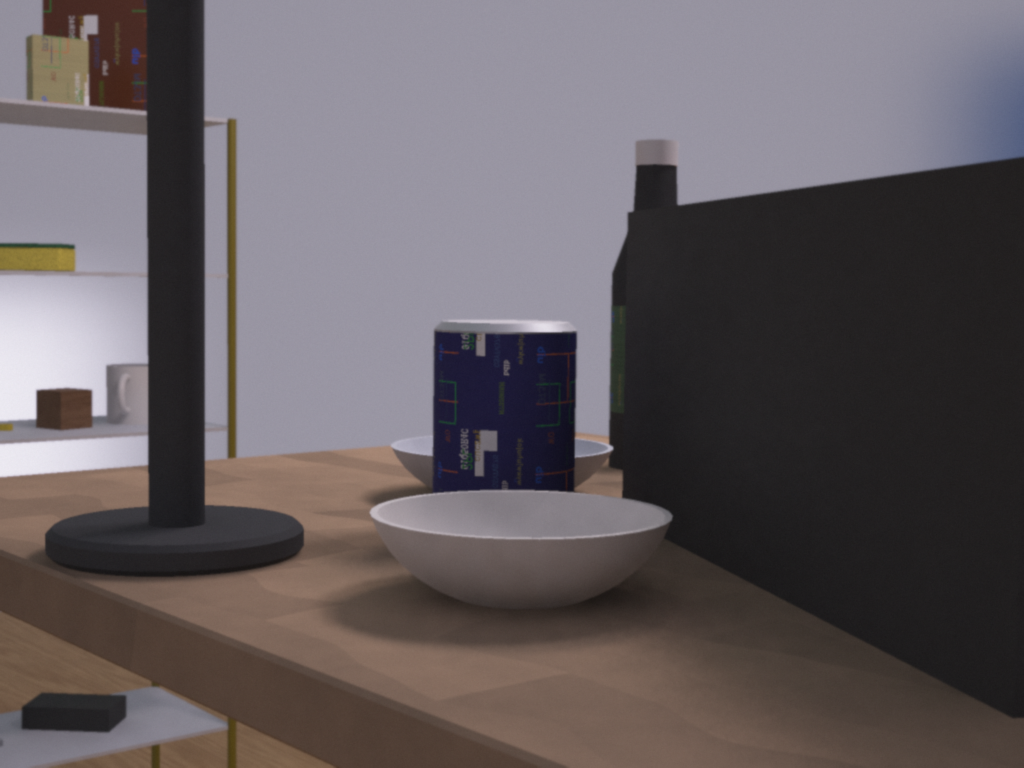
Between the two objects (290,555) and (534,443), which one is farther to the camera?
(534,443)

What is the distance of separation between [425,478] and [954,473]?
42.2 cm

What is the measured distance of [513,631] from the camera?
21.05 inches

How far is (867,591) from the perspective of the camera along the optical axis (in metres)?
0.524

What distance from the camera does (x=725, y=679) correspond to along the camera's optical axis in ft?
1.553

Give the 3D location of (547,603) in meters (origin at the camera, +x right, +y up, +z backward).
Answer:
(0.014, -0.087, -0.564)

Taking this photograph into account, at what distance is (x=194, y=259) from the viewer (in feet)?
2.171

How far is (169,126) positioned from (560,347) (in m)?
0.216

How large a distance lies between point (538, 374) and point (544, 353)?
0.036ft

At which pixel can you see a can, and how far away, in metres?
(504, 406), 0.706 metres

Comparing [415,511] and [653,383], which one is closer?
[415,511]

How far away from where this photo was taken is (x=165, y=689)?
9.475ft

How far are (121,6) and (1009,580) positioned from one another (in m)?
1.719

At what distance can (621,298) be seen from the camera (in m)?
0.999

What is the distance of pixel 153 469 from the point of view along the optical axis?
667 millimetres

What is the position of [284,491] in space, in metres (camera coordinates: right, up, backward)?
(-0.140, -0.066, -0.880)

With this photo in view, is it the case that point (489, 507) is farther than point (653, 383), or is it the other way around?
point (653, 383)

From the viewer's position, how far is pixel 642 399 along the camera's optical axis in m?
0.767
